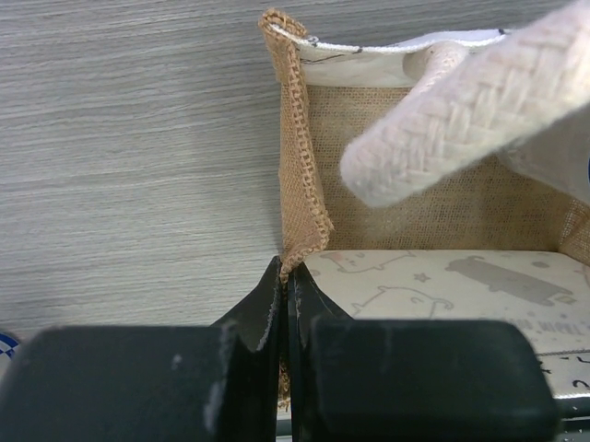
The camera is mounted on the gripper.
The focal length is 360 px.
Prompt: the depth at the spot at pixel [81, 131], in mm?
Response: roughly 250 mm

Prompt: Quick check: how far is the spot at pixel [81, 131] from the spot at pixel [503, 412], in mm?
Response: roughly 288 mm

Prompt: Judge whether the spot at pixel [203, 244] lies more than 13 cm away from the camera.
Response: yes

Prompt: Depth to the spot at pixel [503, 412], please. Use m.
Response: roughly 0.029 m

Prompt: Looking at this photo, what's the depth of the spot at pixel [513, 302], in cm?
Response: roughly 20.2 cm

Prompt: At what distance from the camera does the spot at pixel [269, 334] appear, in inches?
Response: roughly 3.0 in

